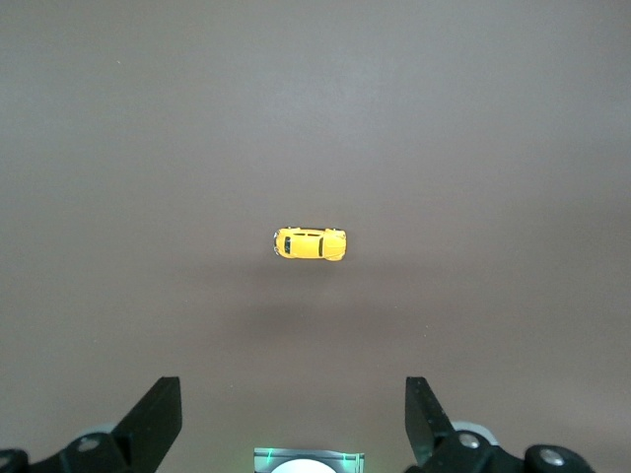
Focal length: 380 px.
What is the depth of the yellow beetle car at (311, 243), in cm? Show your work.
True size ≈ 10.7 cm
Edges: (274, 242), (345, 245)
Size in the image = √((345 - 274)² + (245 - 242)²) = 71 px
Distance from the camera = focal length × true size / size in the image = 380 × 10.7 / 71 = 57.3 cm
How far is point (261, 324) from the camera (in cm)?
62.8
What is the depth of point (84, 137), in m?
0.572
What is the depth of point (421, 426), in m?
0.125
